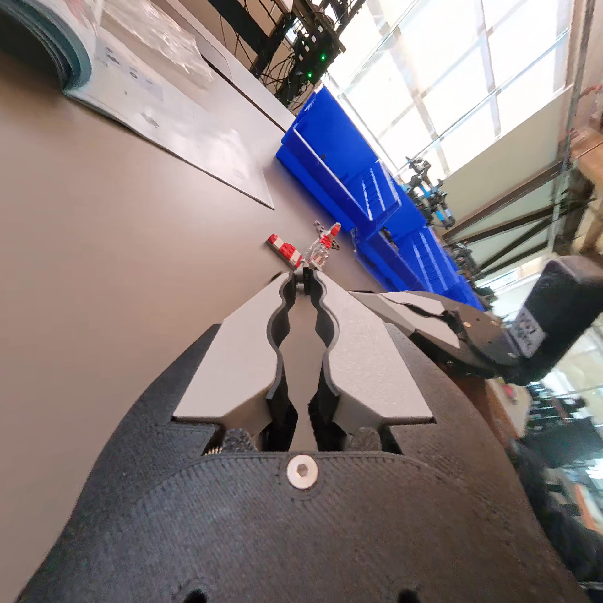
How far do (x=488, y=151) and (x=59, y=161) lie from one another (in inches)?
201.76

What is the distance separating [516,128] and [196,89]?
497.6 centimetres

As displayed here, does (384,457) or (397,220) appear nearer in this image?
(384,457)

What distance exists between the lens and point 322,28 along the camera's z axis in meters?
1.130

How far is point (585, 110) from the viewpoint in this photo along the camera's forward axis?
351.6 centimetres

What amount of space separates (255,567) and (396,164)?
14.004ft

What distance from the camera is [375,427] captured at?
6.3cm

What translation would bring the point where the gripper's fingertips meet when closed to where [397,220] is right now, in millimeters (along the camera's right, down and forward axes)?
(264, -209, 548)

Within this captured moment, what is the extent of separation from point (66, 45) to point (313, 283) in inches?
8.60

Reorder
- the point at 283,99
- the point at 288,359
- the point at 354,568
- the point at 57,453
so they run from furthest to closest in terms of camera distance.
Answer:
the point at 283,99 → the point at 288,359 → the point at 57,453 → the point at 354,568

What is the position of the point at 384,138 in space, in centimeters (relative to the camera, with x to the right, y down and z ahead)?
(104.1, -205.7, 318.3)

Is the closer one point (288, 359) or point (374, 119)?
point (288, 359)

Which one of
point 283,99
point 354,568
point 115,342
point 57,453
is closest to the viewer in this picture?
point 354,568

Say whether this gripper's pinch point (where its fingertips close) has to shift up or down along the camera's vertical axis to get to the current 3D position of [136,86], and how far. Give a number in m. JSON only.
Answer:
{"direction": "up", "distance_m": 0.181}

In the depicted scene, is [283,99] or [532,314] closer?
[532,314]

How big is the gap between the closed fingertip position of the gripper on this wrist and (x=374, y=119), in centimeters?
359.8

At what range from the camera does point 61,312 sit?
0.378ft

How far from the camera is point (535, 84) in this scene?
307.4 cm

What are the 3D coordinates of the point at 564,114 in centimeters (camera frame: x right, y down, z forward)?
(367.4, -260.9, 352.9)

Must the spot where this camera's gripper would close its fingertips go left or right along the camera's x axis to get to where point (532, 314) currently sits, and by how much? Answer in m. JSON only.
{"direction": "right", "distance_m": 0.194}

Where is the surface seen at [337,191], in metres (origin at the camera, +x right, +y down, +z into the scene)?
(0.060, -0.184, 0.425)

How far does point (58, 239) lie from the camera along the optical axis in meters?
0.129

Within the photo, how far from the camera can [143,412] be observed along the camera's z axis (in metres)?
0.065

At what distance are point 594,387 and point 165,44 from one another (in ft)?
24.482

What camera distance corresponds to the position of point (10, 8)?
0.459 feet

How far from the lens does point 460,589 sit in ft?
0.123

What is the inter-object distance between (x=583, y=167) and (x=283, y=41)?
15.765 ft
